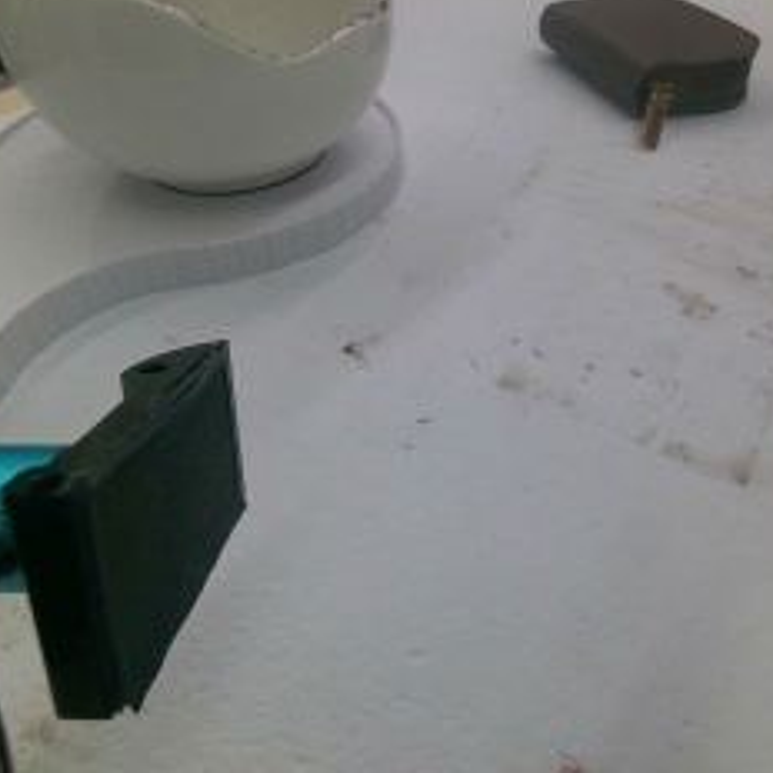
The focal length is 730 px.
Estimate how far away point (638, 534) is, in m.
0.179
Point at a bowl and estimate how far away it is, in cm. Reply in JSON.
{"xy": [204, 74], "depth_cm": 21.5}
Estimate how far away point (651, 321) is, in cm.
24.3
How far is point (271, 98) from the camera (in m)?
0.227
